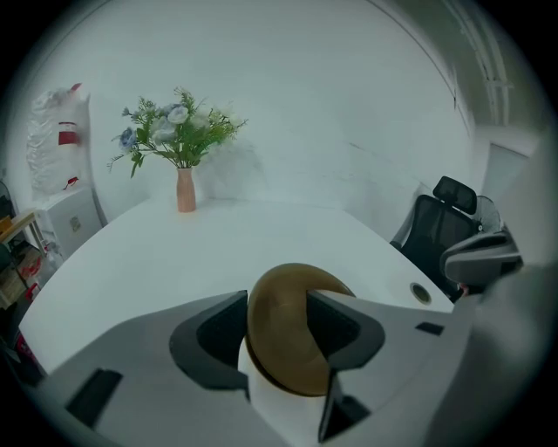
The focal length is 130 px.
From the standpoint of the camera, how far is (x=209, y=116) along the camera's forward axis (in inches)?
10.50

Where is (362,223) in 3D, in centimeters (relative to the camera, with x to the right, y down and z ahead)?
(36.3, -0.4, 51.1)

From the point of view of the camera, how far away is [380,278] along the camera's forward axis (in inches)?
9.15

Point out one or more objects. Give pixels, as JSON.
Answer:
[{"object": "bowl", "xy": [284, 351]}]

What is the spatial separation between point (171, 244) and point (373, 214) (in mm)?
920

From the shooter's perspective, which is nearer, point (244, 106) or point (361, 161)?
point (244, 106)

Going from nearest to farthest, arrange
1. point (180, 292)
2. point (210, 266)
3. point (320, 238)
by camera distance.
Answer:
point (180, 292)
point (210, 266)
point (320, 238)

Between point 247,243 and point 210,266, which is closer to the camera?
point 210,266

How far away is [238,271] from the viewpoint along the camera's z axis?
0.206m

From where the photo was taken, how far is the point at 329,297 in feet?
0.261

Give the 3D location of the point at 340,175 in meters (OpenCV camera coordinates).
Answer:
(0.282, -0.221, 0.541)

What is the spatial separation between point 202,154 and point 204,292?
1.181 ft

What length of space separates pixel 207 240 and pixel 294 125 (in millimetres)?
478

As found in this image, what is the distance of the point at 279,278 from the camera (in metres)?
0.113

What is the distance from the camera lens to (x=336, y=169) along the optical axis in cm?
52.4

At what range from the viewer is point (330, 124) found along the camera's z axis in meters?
0.428

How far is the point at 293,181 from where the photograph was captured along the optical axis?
52.1cm

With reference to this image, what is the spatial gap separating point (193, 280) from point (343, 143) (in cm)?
66.2
